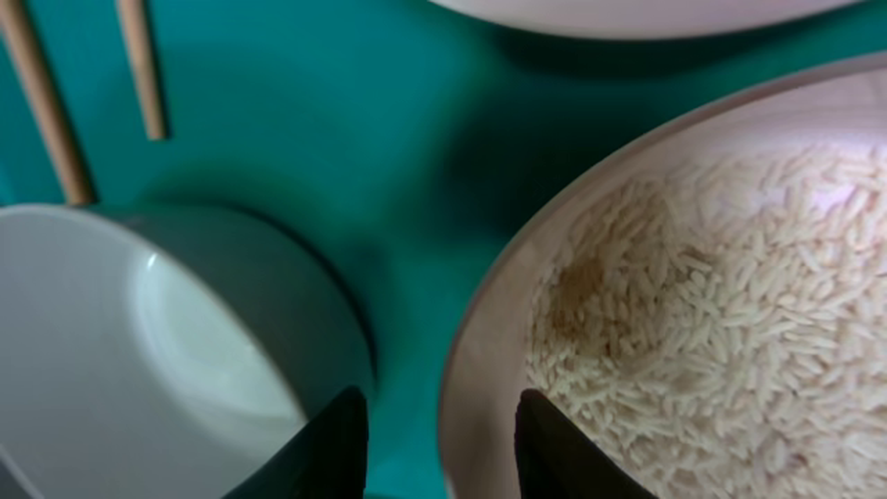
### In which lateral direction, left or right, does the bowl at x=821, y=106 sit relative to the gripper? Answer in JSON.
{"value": "right"}

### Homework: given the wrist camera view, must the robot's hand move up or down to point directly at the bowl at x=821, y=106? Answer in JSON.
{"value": "up"}

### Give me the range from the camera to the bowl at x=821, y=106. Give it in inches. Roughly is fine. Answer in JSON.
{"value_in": 3}

